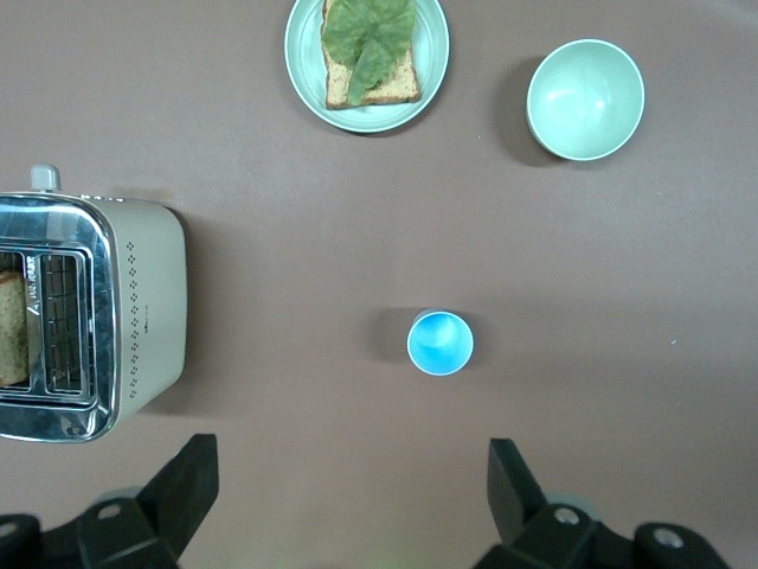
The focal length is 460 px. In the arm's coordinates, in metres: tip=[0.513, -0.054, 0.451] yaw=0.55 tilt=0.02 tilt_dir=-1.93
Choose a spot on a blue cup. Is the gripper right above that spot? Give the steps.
Blue cup: at (441, 338)
Where the gripper would land: (380, 301)
Offset right in the image ≈ 0.079 m
Offset up in the image ≈ -0.047 m
Image right, in the arm's axes = (cos(yaw), sin(yaw)) = (cos(0.55), sin(0.55)) = (0.853, 0.523)
Image up, in the arm's axes = (-sin(yaw), cos(yaw)) = (-0.523, 0.853)
Move = offset right × image right + offset up × image up = 0.079 × (0.853, 0.523) + (-0.047) × (-0.523, 0.853) = (0.092, 0.001) m
New position = tip + move = (0.513, -0.054) + (0.092, 0.001) = (0.605, -0.053) m
Length of the move = √(0.092² + 0.001²) = 0.092 m
Lined up (within 0.02 m)? 0.092 ≥ 0.02, so no
